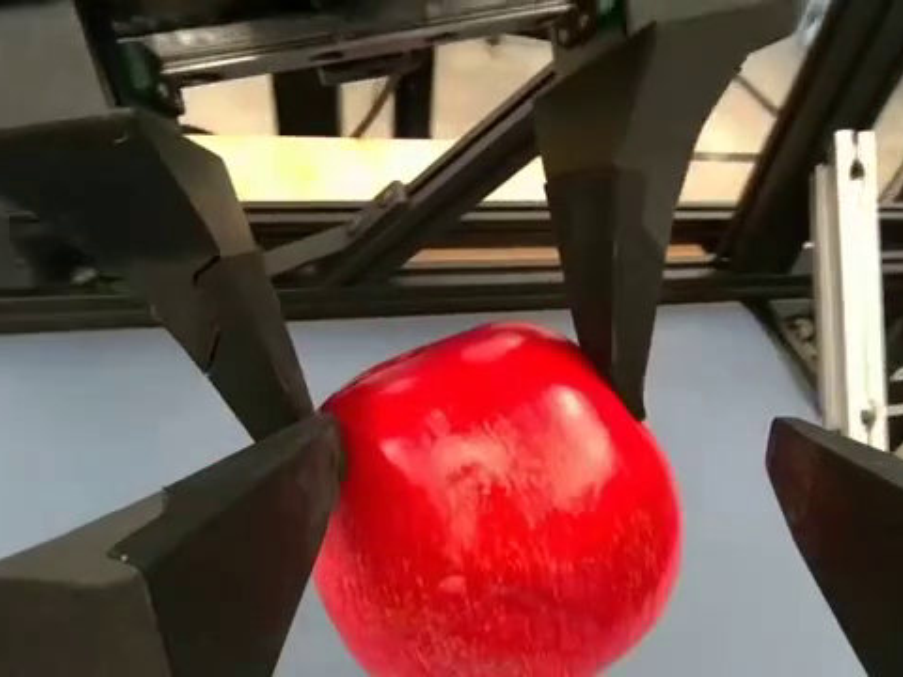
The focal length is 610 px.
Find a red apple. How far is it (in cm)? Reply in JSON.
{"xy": [497, 566], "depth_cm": 9.3}
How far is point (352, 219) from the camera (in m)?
0.267
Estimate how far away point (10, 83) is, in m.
0.066
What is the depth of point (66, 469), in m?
0.204
